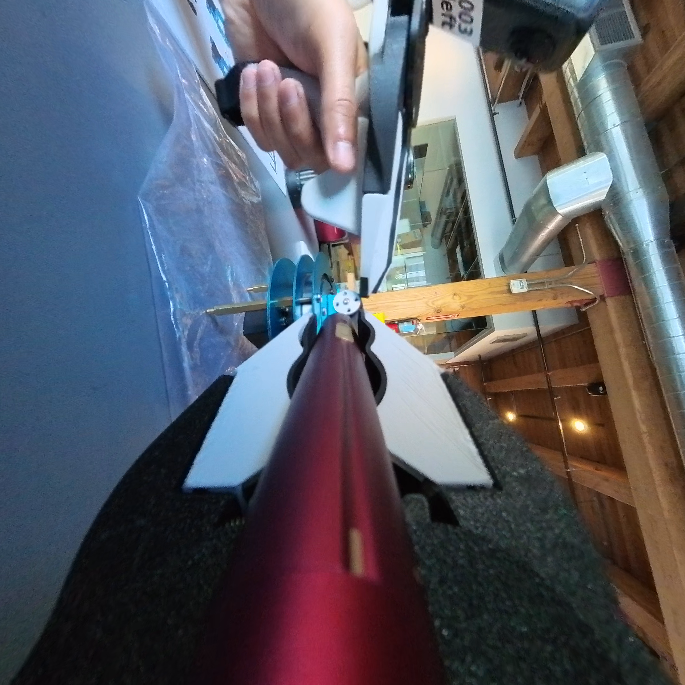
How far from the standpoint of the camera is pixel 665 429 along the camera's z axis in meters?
2.244

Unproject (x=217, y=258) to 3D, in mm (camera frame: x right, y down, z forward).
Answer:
(-90, -60, 212)

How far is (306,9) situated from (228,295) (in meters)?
0.167

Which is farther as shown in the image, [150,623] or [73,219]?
[73,219]

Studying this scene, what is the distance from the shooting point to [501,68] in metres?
4.506

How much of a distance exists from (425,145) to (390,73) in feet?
19.178

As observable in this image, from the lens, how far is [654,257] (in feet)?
6.954

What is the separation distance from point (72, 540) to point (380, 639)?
11.7 centimetres

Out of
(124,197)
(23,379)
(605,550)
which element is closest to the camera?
(23,379)

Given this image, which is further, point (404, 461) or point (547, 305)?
point (547, 305)

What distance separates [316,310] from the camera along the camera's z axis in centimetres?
17.5

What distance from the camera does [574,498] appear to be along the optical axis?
4.125 meters

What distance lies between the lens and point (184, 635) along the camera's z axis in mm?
40

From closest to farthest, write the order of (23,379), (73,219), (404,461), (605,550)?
1. (404,461)
2. (23,379)
3. (73,219)
4. (605,550)

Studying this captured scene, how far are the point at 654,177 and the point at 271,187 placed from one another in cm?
316.6

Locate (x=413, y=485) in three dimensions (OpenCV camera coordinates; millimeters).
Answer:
(16, 32, 65)

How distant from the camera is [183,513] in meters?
0.057

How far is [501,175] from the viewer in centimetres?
446.8

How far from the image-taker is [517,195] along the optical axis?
14.275 ft

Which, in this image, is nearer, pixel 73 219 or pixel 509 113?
pixel 73 219

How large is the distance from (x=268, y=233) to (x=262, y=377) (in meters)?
0.274

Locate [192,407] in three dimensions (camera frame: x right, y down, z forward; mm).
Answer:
(-42, 18, 81)

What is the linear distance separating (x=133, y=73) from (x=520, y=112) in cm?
624.5
